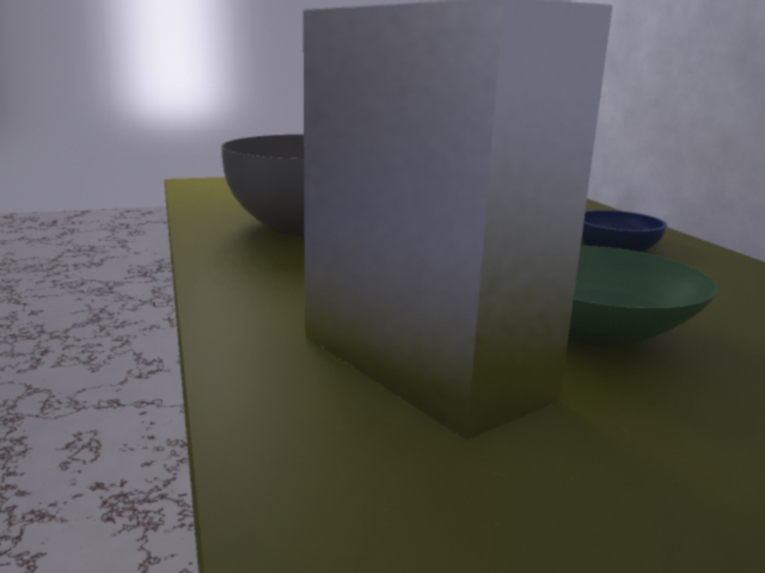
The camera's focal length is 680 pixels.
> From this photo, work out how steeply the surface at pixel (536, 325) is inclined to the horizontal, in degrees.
90
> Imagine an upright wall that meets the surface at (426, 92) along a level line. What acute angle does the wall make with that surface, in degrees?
0
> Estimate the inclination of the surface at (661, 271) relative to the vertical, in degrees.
31
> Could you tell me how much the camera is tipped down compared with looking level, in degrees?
19
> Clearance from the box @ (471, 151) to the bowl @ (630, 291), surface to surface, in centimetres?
4
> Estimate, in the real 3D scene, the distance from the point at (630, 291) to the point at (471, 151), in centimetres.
27
